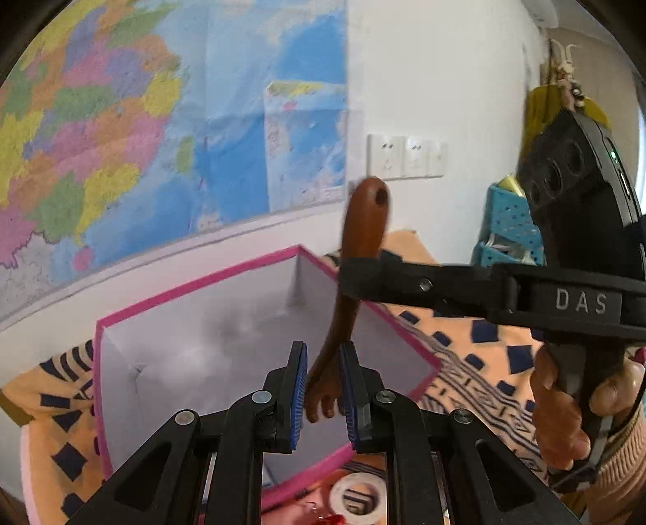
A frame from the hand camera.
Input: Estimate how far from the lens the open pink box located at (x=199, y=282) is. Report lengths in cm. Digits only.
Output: 27
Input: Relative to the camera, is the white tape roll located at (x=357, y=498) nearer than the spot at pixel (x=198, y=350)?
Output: yes
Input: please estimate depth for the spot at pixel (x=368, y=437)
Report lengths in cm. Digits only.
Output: 6
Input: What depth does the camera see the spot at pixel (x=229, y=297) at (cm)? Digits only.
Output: 31
